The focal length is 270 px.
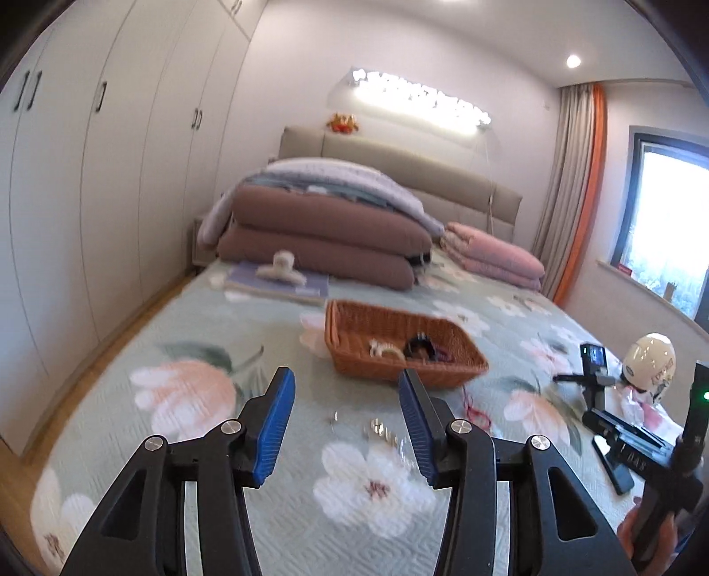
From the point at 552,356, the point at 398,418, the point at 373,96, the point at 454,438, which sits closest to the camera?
the point at 454,438

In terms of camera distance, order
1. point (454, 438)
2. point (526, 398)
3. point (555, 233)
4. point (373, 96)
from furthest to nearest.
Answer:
point (555, 233), point (373, 96), point (526, 398), point (454, 438)

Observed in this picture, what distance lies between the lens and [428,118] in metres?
1.693

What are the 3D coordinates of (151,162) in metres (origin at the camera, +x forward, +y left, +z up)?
(0.969, 0.992, 0.703)

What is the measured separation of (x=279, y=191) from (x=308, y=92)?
4.928 ft

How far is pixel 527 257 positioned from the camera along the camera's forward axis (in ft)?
4.643

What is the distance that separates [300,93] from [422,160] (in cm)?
105.3

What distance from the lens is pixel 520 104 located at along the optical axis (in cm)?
158.4

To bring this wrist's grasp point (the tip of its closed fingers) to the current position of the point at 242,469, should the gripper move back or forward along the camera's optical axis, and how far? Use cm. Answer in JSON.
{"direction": "back", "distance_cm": 7.2}

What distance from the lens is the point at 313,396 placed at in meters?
0.378

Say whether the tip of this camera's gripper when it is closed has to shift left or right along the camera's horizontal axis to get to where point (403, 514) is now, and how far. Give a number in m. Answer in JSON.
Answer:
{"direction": "right", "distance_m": 0.060}

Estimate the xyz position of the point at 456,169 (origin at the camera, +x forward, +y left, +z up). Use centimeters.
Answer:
(173.9, -78.8, 98.1)

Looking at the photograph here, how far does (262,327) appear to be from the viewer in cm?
50.8

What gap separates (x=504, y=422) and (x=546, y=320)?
87.0cm

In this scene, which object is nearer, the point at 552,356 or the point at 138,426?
the point at 138,426

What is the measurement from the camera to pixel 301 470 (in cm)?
26.5

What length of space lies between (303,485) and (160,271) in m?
1.572

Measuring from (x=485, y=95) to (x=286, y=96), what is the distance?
63.78 inches

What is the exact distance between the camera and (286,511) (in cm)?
21.3

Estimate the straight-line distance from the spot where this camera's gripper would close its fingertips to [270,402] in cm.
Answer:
5.2

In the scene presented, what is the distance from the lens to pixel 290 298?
2.096 ft

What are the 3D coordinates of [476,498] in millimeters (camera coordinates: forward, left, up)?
(45, -29, -44)

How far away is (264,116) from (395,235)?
164.7 centimetres

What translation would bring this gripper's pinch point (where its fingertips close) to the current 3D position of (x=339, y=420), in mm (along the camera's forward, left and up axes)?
(218, 13, -124)

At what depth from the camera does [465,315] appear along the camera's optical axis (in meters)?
0.803

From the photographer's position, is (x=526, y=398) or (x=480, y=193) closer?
(x=526, y=398)

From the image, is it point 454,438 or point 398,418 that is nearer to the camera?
point 454,438
